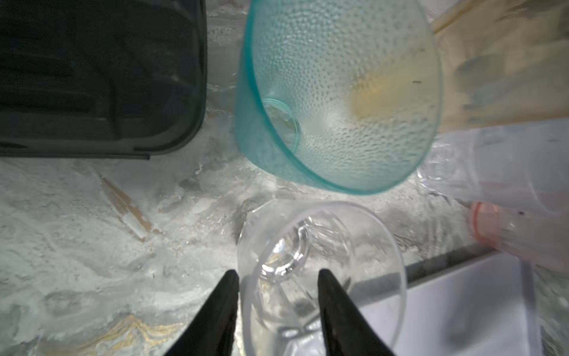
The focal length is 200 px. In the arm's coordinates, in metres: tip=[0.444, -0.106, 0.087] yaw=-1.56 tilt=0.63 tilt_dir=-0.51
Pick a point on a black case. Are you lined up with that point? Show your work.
Black case: at (103, 71)
Spot straight below the gripper: (250, 239)
Error right in the picture ≈ -0.074 m
Error up in the picture ≈ 0.088 m
Picture right, in the arm's axes = (cos(yaw), sin(yaw)) = (cos(-1.56), sin(-1.56)) = (0.011, -1.000)
Picture up, in the arm's axes = (-sin(yaw), cos(yaw)) = (1.000, 0.011)
Move = error right × picture right + error up × picture up = -0.074 × (0.011, -1.000) + 0.088 × (1.000, 0.011) = (0.087, 0.075) m
Goal = tip + move = (0.444, -0.106) + (0.087, 0.075) = (0.531, -0.031) m
Distance to move = √(0.087² + 0.075²) = 0.115 m
Lined up (within 0.02 m)? 0.115 ≥ 0.02, so no
